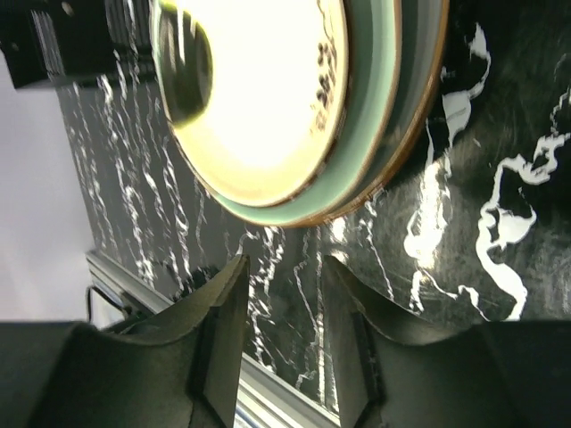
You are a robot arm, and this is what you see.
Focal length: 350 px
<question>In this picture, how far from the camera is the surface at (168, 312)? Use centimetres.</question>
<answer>about 8.6 cm</answer>
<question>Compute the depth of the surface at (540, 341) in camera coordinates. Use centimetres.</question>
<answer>about 3.3 cm</answer>
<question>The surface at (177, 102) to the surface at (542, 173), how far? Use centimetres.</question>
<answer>about 21.3 cm</answer>
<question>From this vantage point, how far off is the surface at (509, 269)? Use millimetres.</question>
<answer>about 170 mm</answer>
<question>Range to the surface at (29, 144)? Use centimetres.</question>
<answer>about 66.0 cm</answer>
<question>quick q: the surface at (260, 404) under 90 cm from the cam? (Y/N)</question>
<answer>Y</answer>
